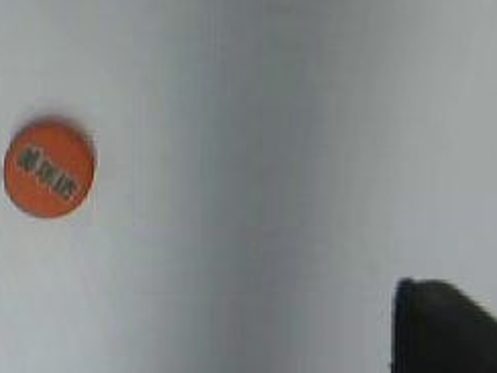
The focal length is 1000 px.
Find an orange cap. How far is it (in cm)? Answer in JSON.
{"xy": [47, 157], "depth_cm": 32.3}
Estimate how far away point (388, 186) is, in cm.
33.1
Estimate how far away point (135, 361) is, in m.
0.340
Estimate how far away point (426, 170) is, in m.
0.331
